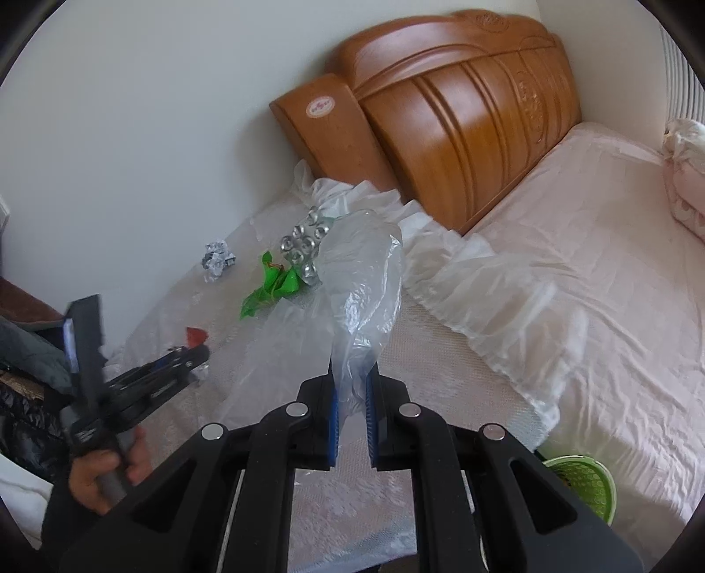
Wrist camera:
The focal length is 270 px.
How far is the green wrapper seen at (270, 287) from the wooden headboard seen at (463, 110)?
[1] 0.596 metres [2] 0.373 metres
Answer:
1
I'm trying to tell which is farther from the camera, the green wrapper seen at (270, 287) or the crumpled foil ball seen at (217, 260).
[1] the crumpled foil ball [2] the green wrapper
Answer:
1
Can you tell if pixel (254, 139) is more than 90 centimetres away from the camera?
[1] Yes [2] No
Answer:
2
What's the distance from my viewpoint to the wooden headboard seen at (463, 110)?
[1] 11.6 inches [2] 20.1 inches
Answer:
2
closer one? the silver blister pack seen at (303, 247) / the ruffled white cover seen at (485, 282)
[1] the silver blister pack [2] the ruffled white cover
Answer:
2
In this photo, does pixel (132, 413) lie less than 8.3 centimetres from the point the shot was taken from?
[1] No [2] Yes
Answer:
1
